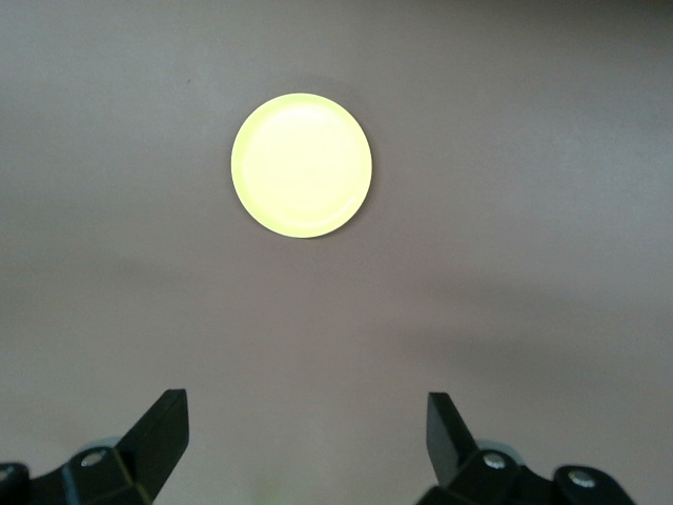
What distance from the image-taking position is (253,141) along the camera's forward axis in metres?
0.539

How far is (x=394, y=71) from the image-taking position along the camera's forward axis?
0.518m

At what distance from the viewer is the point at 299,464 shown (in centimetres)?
63.6

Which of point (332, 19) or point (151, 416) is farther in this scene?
point (332, 19)

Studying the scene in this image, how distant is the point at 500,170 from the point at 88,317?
0.628 metres

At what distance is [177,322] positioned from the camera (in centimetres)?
60.2

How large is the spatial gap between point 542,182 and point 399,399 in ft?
1.197

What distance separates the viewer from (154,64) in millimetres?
533

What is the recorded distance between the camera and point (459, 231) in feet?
1.811

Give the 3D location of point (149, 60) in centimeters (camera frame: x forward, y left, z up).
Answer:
(53.2, 25.0, 25.5)

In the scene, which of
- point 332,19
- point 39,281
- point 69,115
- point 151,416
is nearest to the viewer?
point 151,416

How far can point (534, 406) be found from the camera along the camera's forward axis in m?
0.593

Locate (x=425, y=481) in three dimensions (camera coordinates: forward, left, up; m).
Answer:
(0.627, -0.134, -0.353)

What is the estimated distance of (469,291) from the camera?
0.567 m

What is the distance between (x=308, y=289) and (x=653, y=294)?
0.476 metres

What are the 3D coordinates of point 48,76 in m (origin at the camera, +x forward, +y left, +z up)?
(0.543, 0.391, 0.240)

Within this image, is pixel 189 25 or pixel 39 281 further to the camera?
pixel 39 281

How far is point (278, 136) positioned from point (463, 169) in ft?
0.815

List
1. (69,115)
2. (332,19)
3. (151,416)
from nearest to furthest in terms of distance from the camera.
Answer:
(151,416) < (332,19) < (69,115)

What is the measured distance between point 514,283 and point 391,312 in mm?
175

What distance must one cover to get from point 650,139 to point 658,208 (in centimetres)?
9.2

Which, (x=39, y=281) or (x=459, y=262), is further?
(x=39, y=281)

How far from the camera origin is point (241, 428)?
2.067ft
